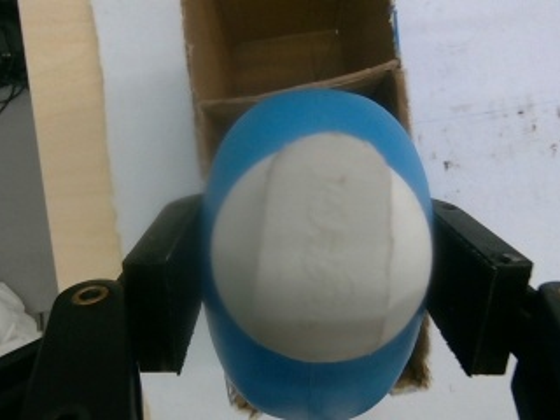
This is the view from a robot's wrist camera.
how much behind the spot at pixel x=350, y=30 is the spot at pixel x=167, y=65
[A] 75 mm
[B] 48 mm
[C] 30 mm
[A] 75 mm
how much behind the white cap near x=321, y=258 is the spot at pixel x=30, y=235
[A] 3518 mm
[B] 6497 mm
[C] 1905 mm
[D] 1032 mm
[D] 1032 mm
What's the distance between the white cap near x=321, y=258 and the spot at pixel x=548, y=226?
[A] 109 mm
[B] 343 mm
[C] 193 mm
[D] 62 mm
[B] 343 mm
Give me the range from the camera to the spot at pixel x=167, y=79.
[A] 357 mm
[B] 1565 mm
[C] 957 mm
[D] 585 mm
[A] 357 mm
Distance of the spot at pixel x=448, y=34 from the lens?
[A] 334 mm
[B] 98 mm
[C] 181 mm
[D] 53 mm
[A] 334 mm
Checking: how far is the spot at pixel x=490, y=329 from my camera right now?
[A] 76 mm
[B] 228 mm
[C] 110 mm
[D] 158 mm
[A] 76 mm
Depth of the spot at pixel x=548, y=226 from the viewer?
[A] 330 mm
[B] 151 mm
[A] 330 mm
